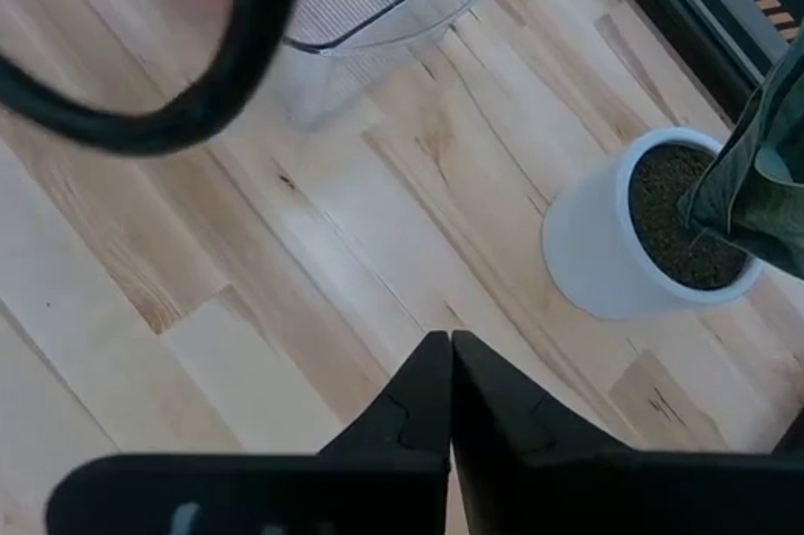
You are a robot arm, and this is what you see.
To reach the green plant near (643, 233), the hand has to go right.
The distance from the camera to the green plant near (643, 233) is 0.251 m.
